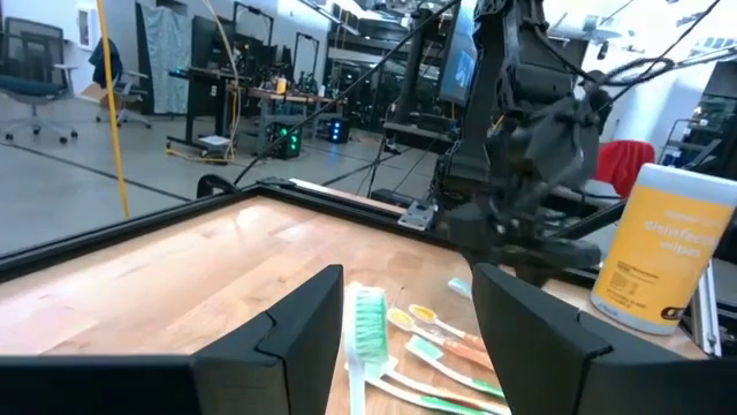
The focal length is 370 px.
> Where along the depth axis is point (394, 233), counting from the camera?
Depth: 0.67 meters.
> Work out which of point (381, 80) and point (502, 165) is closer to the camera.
Point (502, 165).
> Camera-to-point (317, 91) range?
I'd say 5.61 meters.
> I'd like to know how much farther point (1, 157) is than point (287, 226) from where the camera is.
About 2.50 meters further away.
